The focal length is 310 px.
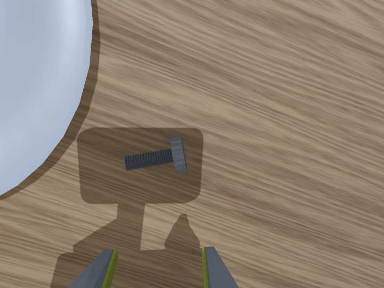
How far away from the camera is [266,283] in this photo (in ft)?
0.67

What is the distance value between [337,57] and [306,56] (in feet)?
0.05

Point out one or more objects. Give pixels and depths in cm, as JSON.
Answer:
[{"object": "bolt", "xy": [160, 157], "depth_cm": 15.8}]

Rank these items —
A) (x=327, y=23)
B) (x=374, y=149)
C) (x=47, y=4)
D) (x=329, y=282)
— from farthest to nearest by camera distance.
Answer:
1. (x=329, y=282)
2. (x=374, y=149)
3. (x=327, y=23)
4. (x=47, y=4)

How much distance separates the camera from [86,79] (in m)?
0.16

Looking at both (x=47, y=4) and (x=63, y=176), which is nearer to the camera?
(x=47, y=4)

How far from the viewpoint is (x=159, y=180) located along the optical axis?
176mm

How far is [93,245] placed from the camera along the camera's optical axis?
187 millimetres

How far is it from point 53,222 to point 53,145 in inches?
2.40

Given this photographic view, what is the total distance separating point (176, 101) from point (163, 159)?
30mm

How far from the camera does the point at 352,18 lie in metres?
0.15

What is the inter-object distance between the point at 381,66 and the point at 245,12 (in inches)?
2.99

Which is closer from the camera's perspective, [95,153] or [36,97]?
[36,97]

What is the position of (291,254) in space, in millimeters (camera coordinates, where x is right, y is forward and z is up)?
(63, 197, -70)

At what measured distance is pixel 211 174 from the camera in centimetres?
17.6

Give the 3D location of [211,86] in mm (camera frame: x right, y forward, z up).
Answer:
(10, 160, 30)

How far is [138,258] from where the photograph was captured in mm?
192

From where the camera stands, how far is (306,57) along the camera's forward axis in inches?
6.21
